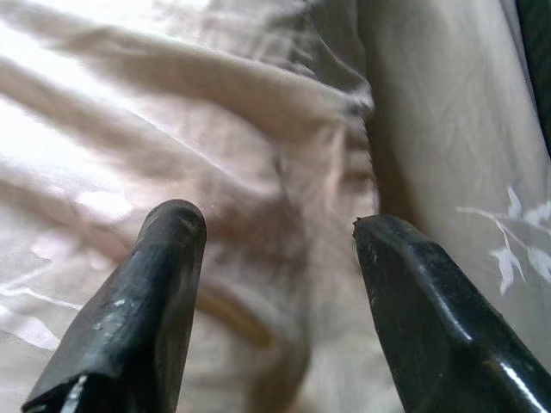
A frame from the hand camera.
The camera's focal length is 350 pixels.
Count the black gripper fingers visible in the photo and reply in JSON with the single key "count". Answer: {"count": 2}
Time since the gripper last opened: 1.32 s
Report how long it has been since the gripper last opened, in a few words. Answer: 1.32 s
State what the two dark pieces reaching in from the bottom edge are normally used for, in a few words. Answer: Gripping and picking up objects
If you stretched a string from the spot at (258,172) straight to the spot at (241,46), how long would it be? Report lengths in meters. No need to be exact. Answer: about 0.07 metres
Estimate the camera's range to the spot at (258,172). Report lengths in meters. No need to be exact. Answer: about 0.15 metres
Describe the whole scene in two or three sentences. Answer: Two black gripper fingers reach in from the bottom of the view over wrinkled beige fabric with a pale leaf and floral pattern. A hemmed edge of the fabric runs down the middle, and bright light falls on the left side. A dark green patch is visible at the upper right edge.
